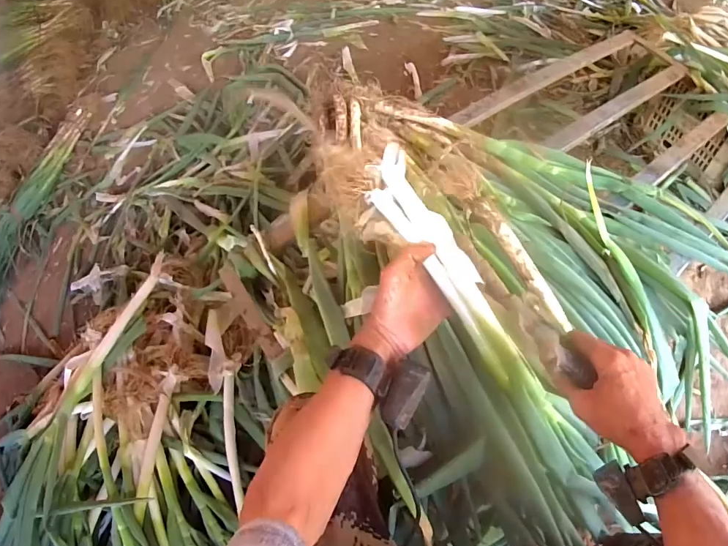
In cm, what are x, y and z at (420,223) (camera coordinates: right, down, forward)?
(6.2, -5.4, 49.6)

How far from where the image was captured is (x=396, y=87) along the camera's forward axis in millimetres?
1426

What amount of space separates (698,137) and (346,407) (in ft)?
3.005

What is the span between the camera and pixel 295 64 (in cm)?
158.2

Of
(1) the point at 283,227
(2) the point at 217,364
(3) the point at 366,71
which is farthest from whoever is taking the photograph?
(3) the point at 366,71

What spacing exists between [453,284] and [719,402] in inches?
31.82

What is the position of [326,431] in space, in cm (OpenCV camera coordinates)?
(-4.1, 14.6, 40.8)

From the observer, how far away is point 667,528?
0.943 ft

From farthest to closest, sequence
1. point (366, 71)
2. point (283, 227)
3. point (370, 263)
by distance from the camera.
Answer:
point (366, 71), point (283, 227), point (370, 263)

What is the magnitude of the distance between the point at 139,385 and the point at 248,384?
266mm

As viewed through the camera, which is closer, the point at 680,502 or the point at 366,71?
the point at 680,502

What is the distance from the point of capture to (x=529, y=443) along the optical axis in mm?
525

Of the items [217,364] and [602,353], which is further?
[217,364]

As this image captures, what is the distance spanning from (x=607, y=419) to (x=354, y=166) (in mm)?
369

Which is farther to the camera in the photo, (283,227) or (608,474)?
(283,227)

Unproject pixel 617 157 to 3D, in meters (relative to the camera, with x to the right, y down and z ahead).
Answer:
(0.734, -0.359, 1.157)

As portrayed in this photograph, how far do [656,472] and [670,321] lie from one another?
419mm

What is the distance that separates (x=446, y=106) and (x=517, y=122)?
0.229 metres

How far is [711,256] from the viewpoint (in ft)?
2.084

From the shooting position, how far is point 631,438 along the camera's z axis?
1.108 ft

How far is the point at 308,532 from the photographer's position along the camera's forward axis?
1.182 feet

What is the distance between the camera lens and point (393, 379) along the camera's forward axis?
46.5 cm

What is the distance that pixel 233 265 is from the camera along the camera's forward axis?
79.2cm
